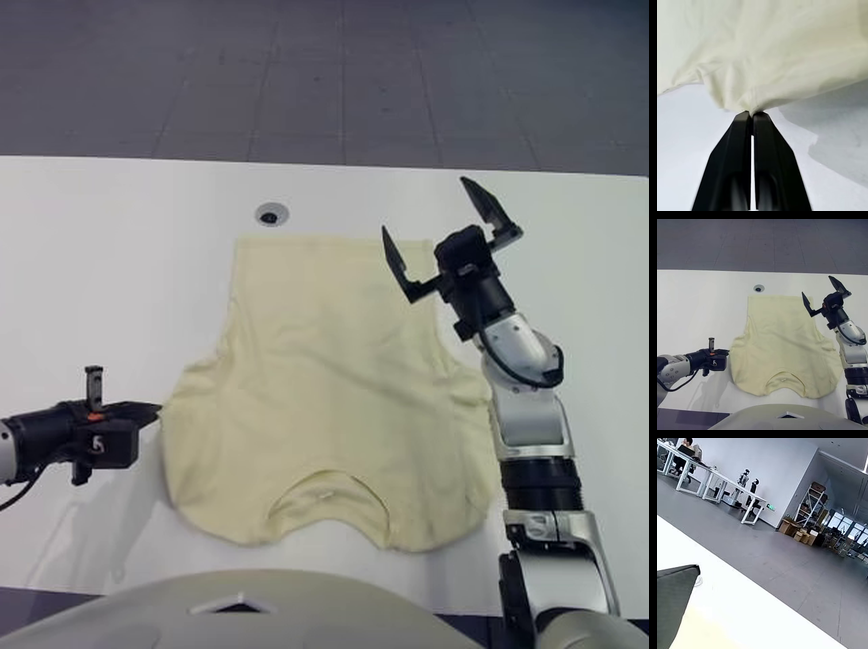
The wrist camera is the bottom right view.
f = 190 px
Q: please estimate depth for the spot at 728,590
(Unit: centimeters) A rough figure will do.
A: Relative to the camera, the spot at 728,590 sits at a depth of 40 centimeters.
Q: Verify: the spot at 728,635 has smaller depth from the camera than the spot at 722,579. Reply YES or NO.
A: YES.
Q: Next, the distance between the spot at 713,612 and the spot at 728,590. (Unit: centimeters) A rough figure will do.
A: Between the spot at 713,612 and the spot at 728,590, the distance is 8 centimeters.
